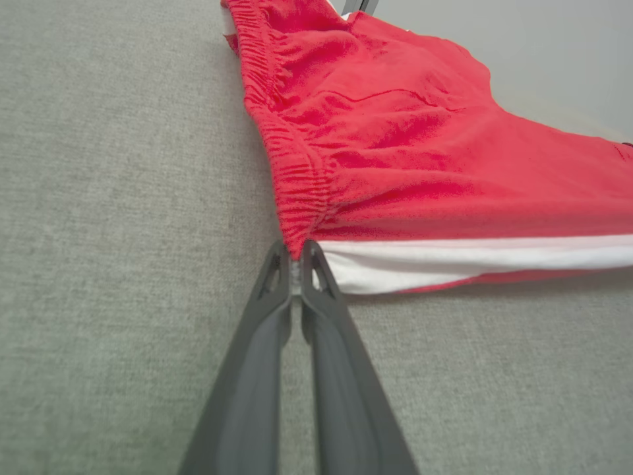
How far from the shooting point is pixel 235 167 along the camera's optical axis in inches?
5.86

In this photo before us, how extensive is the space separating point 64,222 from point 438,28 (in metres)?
0.769

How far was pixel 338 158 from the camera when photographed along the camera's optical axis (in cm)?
15.4

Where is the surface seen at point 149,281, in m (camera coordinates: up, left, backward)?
(-0.015, 0.057, -0.108)

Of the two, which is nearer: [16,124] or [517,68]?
[16,124]

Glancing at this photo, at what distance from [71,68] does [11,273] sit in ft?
0.396

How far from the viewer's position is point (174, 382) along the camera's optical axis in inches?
3.81

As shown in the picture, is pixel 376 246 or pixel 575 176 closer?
pixel 376 246

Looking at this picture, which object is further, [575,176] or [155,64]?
[575,176]

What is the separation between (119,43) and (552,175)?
0.972 ft

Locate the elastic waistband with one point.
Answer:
(283,164)

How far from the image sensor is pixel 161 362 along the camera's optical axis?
0.098 meters

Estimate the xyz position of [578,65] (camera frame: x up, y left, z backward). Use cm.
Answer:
(40.1, -61.2, -74.0)

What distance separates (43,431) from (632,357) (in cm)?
25.3

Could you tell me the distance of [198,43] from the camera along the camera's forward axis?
0.697 feet

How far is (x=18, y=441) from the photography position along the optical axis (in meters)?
0.077

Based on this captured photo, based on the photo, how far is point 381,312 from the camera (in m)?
0.134

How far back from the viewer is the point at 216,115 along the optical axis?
167 mm
